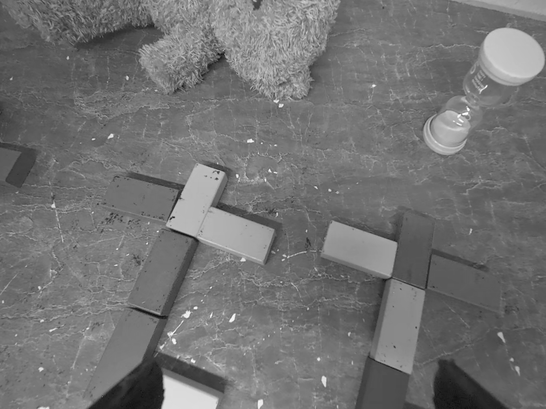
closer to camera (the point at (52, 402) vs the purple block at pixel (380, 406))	the purple block at pixel (380, 406)
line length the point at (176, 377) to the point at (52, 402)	9.4 cm
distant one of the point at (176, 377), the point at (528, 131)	the point at (528, 131)
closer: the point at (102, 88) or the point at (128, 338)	the point at (128, 338)
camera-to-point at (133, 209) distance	25.0 cm
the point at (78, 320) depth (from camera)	23.4 cm
